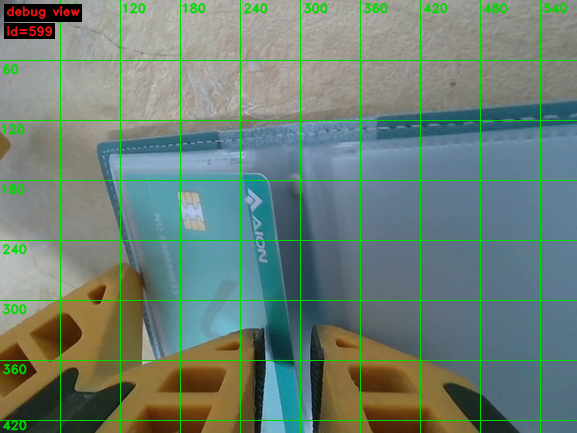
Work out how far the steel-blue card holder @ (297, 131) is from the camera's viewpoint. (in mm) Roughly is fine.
85 millimetres.
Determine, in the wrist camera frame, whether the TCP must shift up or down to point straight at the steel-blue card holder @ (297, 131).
Up.
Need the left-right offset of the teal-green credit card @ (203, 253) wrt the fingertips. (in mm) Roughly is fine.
Left 25 millimetres.
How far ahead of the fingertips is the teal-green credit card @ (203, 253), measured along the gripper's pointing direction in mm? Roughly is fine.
17 millimetres.
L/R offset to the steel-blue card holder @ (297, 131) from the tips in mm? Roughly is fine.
Right 2 millimetres.
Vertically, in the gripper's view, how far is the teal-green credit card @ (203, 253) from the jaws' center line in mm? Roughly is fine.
Up 17 millimetres.
